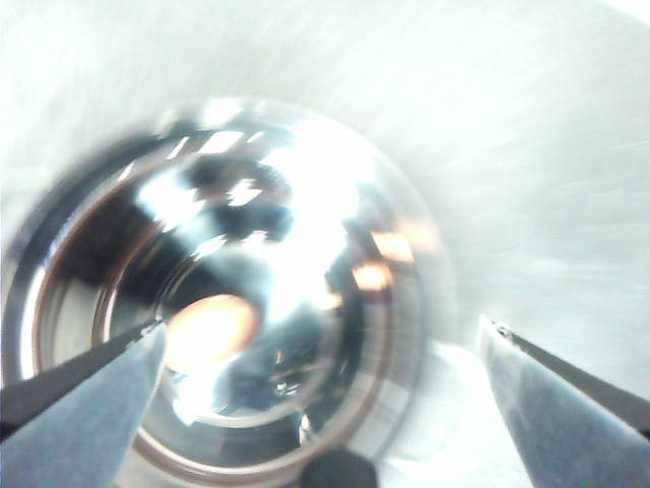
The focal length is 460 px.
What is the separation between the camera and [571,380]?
93 millimetres

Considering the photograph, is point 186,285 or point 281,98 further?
point 281,98

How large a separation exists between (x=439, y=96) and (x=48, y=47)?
35.4cm

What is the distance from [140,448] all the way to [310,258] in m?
0.25

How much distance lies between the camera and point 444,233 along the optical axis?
0.39 metres

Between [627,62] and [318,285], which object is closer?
[318,285]

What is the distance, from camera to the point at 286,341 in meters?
0.35

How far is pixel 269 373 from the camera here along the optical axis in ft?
1.12

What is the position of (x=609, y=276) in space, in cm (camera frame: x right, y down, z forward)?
(23.3, 2.8, 38.7)

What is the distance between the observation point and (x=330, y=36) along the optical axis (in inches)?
16.67

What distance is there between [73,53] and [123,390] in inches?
16.51

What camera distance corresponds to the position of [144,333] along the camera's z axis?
0.11 meters

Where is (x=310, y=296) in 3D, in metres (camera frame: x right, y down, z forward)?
(-0.018, 0.042, 0.352)

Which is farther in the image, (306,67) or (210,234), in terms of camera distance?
(306,67)

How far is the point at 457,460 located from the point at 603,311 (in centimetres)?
17.1

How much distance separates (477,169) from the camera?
40.4cm

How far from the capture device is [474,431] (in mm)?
360

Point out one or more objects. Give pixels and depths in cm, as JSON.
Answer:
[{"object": "egg", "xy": [209, 329], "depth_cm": 34.5}, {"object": "pot", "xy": [219, 295], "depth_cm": 35.2}]
